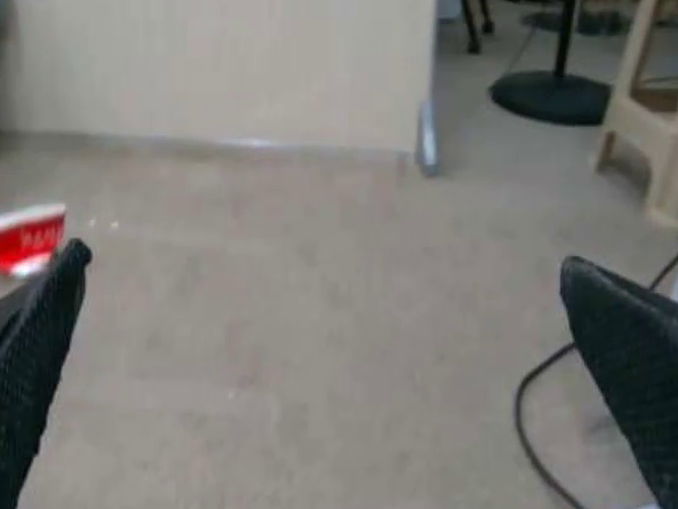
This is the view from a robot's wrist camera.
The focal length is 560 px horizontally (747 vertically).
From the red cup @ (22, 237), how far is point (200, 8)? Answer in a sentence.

The distance of the red cup @ (22, 237) from point (200, 8) is about 65.5 cm.

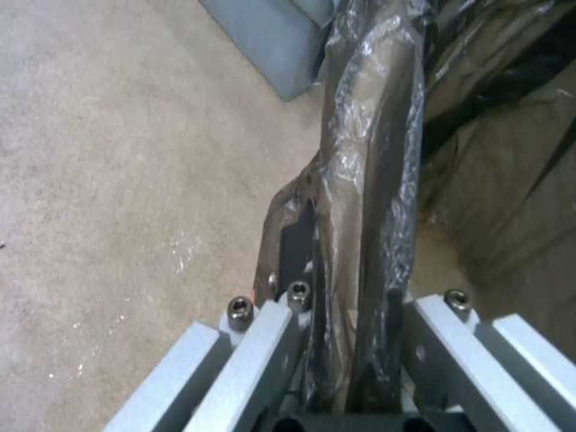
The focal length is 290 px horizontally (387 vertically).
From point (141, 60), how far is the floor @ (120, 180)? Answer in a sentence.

The distance of point (141, 60) from the floor @ (120, 180) is about 22.2 cm.

